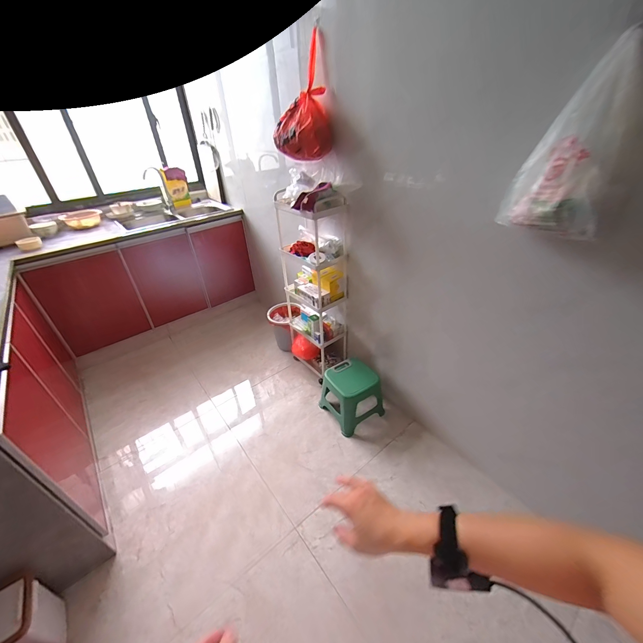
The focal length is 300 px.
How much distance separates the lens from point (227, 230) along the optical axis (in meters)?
2.383

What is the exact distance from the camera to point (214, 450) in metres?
1.489

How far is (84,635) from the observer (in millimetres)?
964

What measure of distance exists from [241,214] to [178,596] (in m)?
2.199

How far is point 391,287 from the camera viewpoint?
1.474 metres

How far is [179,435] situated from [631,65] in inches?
77.83

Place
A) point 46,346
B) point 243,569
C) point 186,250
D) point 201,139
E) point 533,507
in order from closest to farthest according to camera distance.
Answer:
point 243,569 < point 533,507 < point 46,346 < point 186,250 < point 201,139

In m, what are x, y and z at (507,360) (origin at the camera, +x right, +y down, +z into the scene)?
(0.745, 0.157, 1.192)

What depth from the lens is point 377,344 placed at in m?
1.687

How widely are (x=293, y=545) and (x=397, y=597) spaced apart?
39.8 cm

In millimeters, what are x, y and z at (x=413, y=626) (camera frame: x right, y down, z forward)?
(298, 985, 961)

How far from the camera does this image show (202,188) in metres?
2.549

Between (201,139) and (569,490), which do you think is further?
(201,139)

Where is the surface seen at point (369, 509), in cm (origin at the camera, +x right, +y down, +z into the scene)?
(6.5, 25.5, 40.3)

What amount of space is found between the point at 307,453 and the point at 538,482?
979 mm

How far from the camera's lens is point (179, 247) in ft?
6.931

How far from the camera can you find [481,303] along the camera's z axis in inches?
47.18

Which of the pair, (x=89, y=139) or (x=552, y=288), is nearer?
(x=552, y=288)

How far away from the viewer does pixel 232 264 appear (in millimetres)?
2520

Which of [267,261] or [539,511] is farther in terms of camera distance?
[267,261]

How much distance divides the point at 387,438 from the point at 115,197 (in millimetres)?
2560

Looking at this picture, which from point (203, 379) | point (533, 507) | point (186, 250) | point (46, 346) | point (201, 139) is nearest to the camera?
point (533, 507)

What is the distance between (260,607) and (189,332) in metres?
1.826
